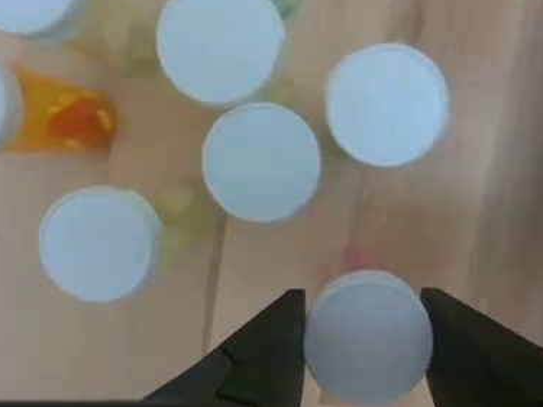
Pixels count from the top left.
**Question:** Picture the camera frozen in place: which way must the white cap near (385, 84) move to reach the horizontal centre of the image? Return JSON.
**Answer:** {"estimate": "left"}

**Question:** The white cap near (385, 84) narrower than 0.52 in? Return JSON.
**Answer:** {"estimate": false}

